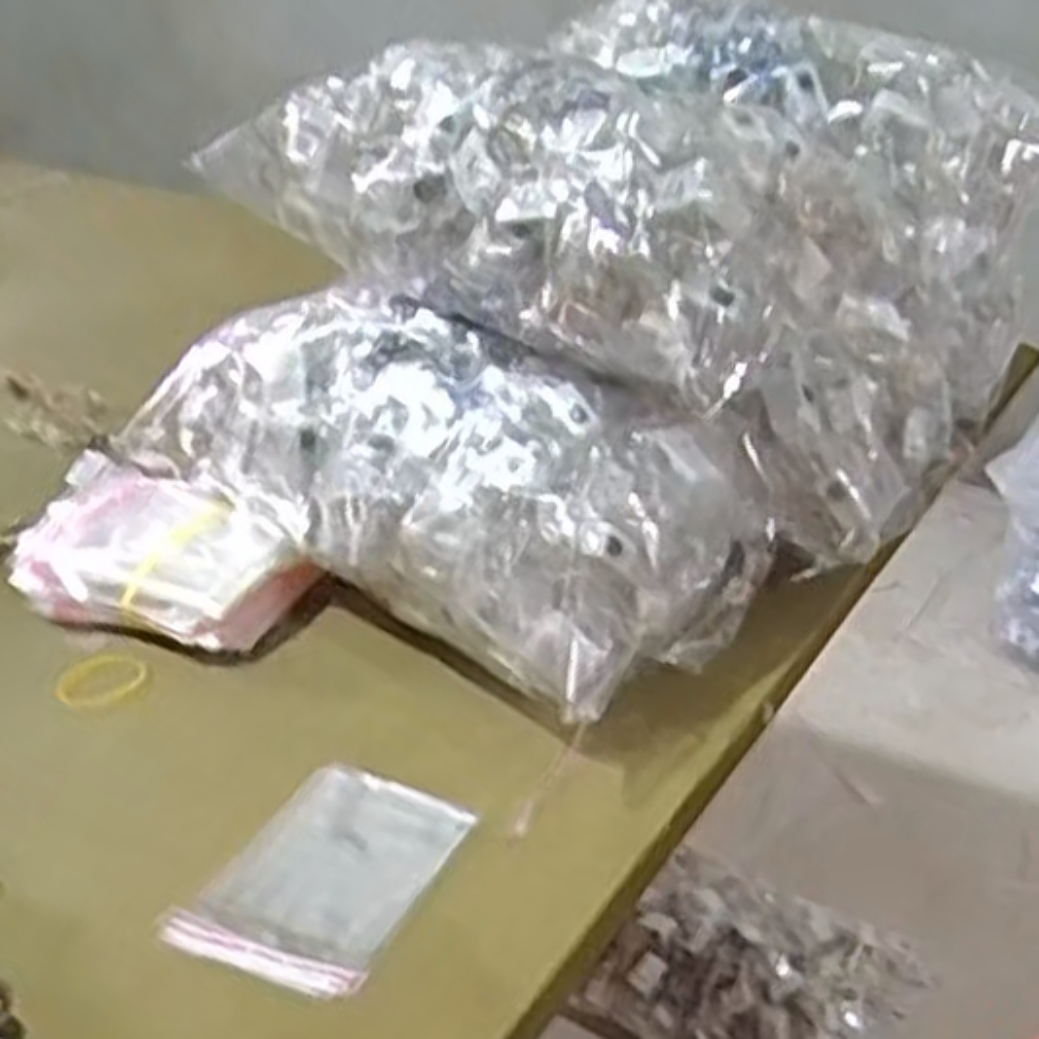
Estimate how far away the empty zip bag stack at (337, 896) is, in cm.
46.5
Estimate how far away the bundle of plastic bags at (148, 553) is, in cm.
59.8
